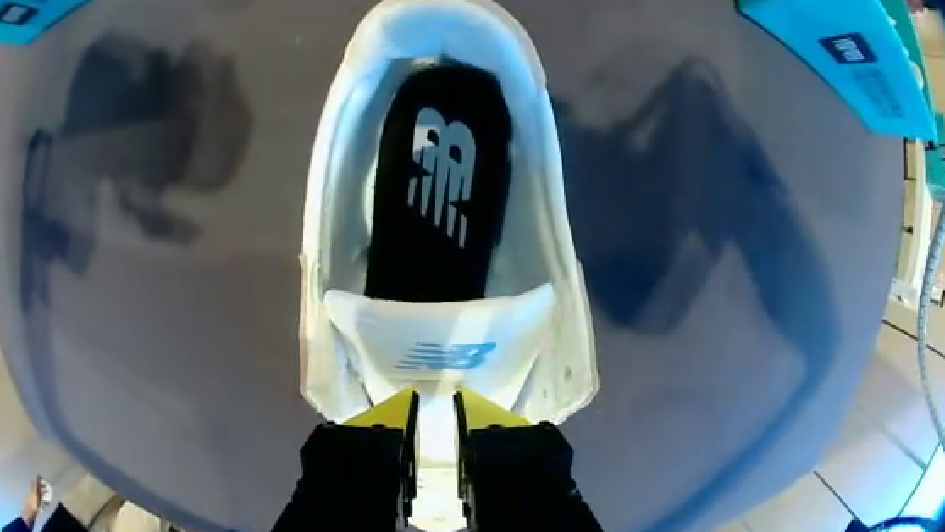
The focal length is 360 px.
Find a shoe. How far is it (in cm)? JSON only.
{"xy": [442, 282], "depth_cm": 16.1}
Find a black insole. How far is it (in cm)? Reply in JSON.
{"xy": [442, 156], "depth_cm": 14.8}
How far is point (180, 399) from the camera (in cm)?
22.7
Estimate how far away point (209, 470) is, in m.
0.247
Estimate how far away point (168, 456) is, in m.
0.247
